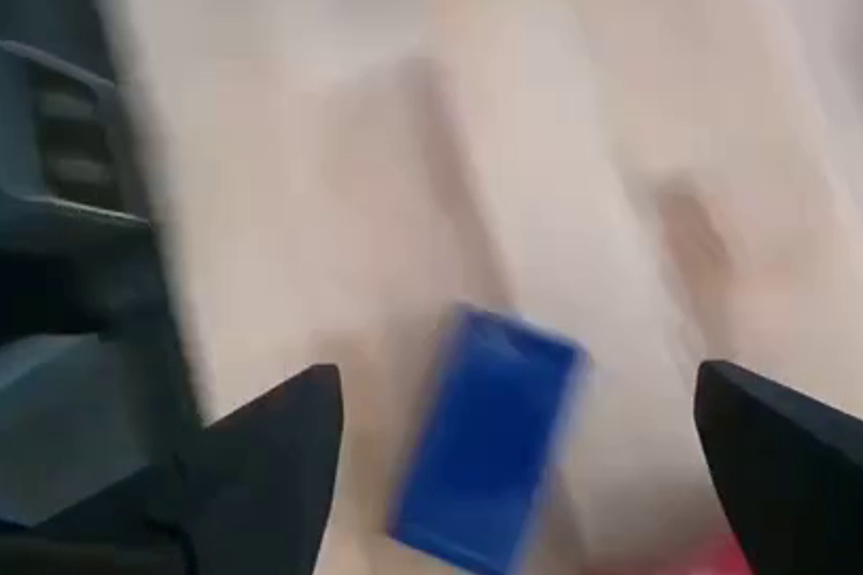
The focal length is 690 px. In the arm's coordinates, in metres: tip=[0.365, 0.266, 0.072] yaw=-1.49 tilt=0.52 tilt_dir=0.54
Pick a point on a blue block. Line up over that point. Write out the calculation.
Blue block: pixel (488, 442)
Spot straight below the gripper: (575, 369)
Offset right in the picture ≈ -0.022 m
Offset up in the picture ≈ -0.018 m
Picture right, in the arm's axes = (cos(yaw), sin(yaw)) = (cos(-1.49), sin(-1.49)) = (0.081, -0.997)
Picture up, in the arm's axes = (-sin(yaw), cos(yaw)) = (0.997, 0.081)
Move = offset right · picture right + offset up · picture up = -0.022 · (0.081, -0.997) + (-0.018) · (0.997, 0.081) = (-0.020, 0.020) m
New position = tip + move = (0.365, 0.266) + (-0.020, 0.020) = (0.345, 0.286) m
Distance to move = √((-0.020)² + 0.020²) = 0.028 m
Lined up already (within 0.02 m)? 0.028 ≥ 0.02, so no
